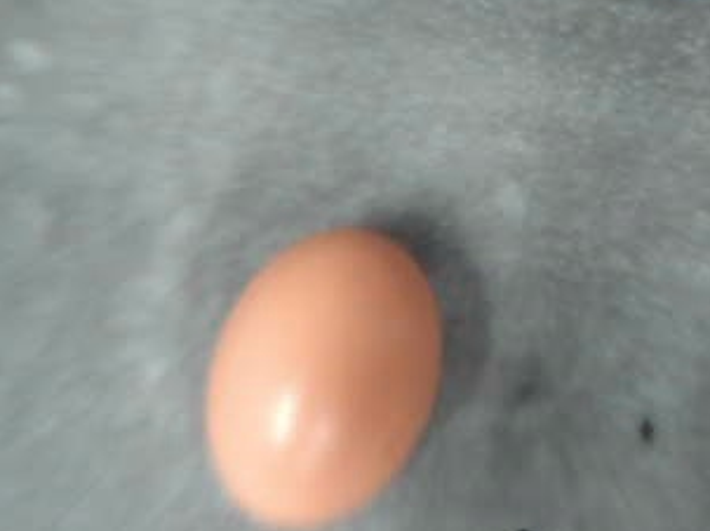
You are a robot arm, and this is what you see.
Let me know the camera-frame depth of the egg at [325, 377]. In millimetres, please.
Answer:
That's 192 millimetres.
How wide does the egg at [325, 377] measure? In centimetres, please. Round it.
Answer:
That'd be about 4 centimetres.
